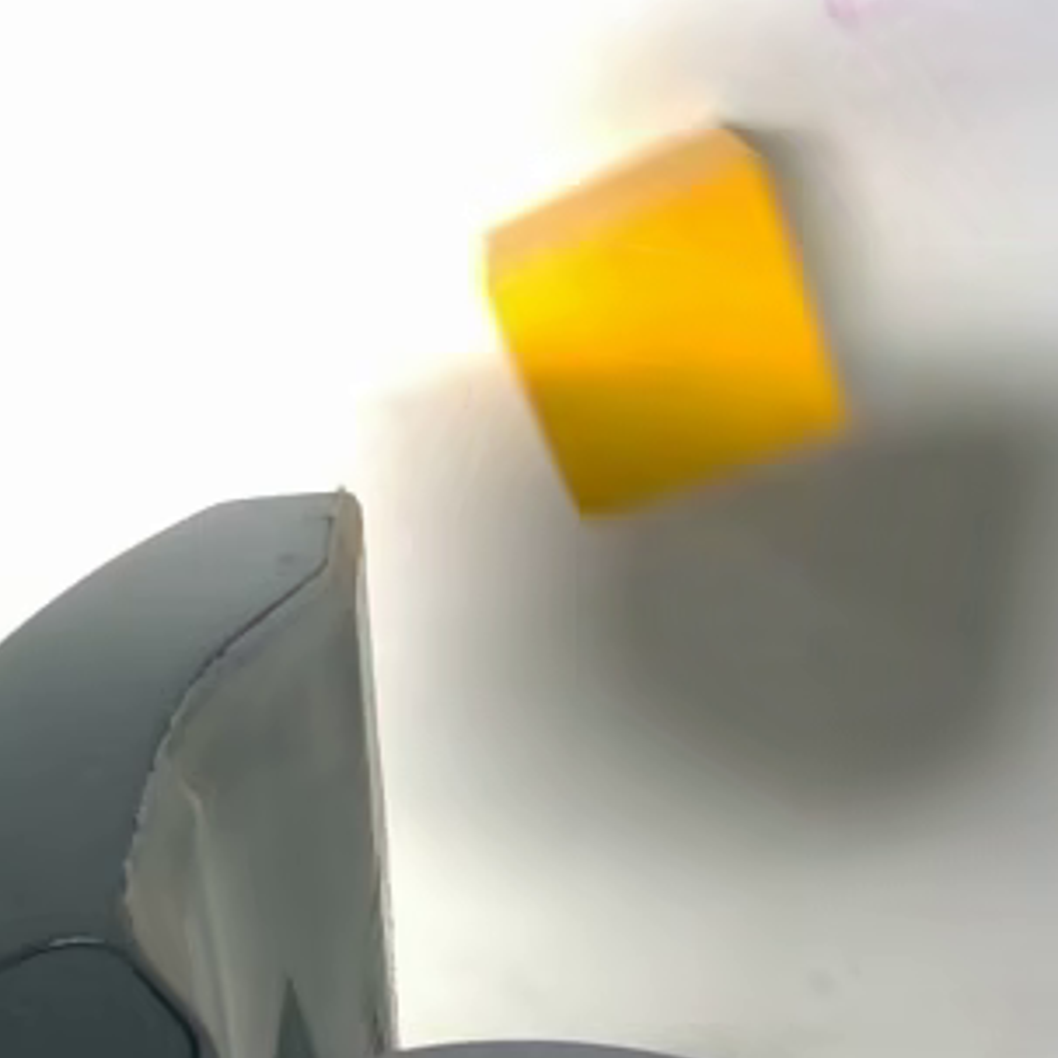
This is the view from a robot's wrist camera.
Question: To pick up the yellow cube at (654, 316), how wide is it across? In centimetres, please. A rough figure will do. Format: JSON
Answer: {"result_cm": 4}

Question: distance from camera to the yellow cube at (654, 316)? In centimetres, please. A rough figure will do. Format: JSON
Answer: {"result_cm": 18}

